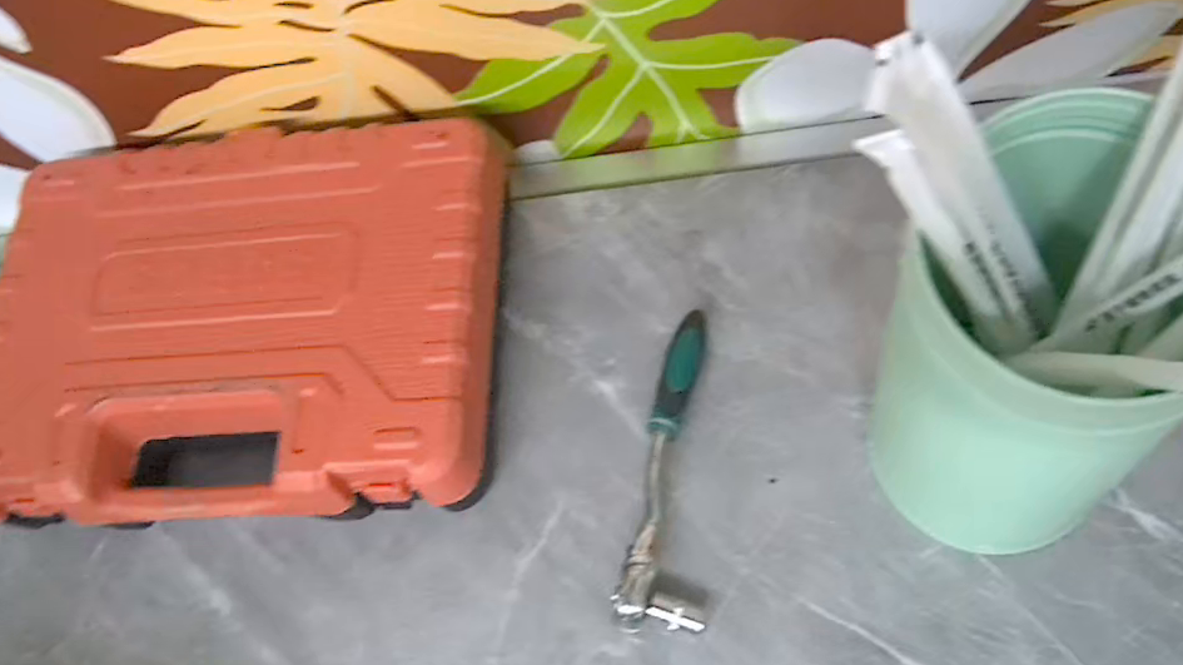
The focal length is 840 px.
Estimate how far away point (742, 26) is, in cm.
43.1
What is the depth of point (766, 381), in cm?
42.3
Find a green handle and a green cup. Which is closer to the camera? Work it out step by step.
Green handle: at (684, 358), depth ≈ 41.0 cm
Green cup: at (1000, 457), depth ≈ 28.5 cm
Depths: 28.5 < 41.0
Answer: green cup
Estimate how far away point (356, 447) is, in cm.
37.7
